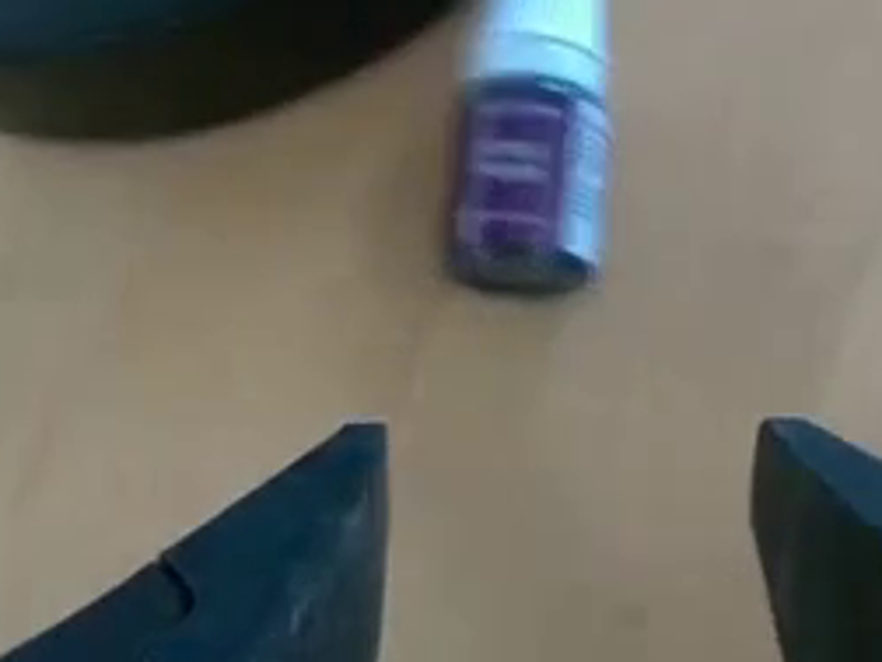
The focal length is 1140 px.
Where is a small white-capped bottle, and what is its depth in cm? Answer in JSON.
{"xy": [530, 155], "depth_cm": 13.0}
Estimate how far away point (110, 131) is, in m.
0.16
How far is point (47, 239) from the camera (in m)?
0.16
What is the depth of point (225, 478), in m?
0.15
